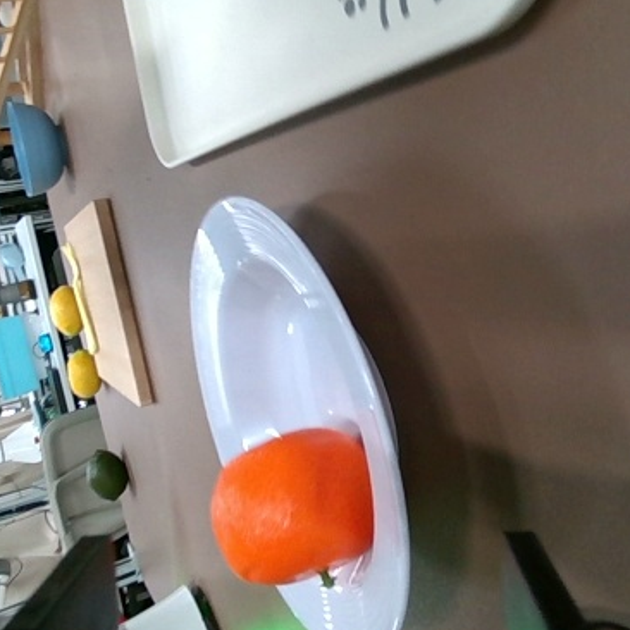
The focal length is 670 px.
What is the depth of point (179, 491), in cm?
75.5
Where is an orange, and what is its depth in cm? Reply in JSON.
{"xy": [293, 496], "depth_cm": 25.7}
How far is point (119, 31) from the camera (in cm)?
54.5
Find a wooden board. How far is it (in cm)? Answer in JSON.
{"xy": [92, 233], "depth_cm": 79.7}
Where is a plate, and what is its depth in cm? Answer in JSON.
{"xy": [283, 358], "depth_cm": 35.9}
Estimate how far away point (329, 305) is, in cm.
24.0
